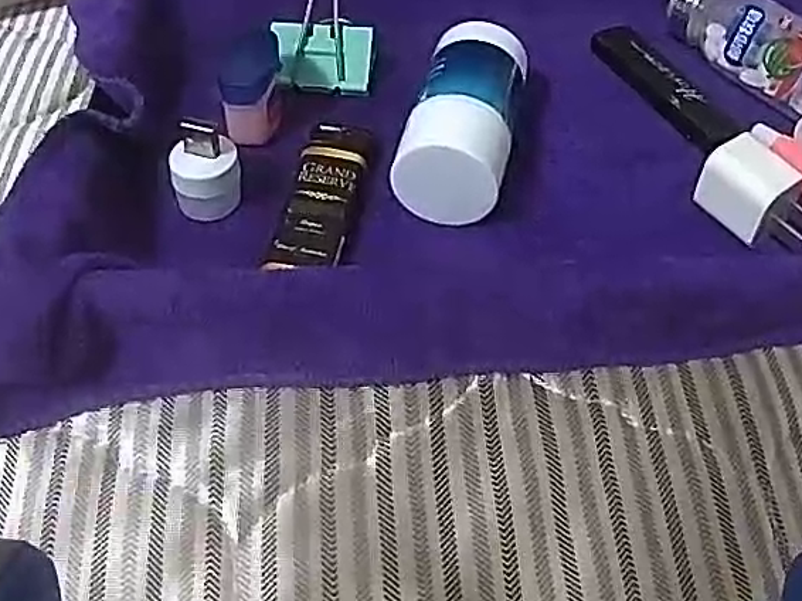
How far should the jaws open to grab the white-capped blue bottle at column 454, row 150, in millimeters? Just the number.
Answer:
33
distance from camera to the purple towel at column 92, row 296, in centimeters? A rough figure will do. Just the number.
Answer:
23
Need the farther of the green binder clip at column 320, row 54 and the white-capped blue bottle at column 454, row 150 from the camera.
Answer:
green binder clip
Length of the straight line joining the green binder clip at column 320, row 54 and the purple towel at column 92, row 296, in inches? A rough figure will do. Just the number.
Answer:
6
